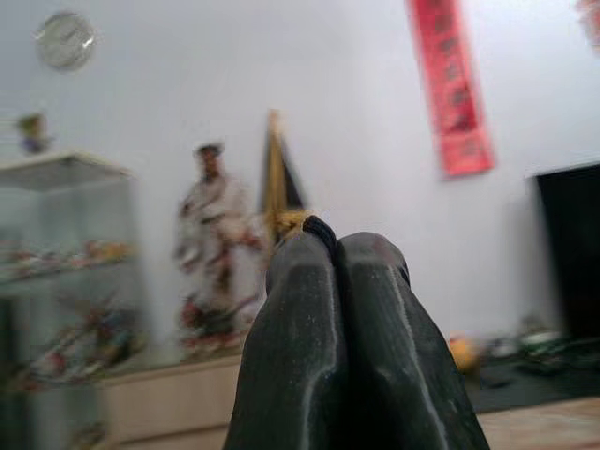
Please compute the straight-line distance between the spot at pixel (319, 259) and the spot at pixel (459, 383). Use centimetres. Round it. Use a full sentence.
The distance of the spot at pixel (319, 259) from the spot at pixel (459, 383) is about 3 centimetres.
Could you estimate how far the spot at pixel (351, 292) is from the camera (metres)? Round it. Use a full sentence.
The spot at pixel (351, 292) appears at a camera distance of 0.07 metres.
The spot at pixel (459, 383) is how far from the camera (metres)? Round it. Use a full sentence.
In this image, the depth of the spot at pixel (459, 383) is roughly 0.06 metres.
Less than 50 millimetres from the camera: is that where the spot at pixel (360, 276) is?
No.
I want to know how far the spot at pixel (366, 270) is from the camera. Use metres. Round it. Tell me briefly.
The depth of the spot at pixel (366, 270) is 0.07 metres.
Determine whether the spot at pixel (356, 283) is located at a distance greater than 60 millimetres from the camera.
Yes.
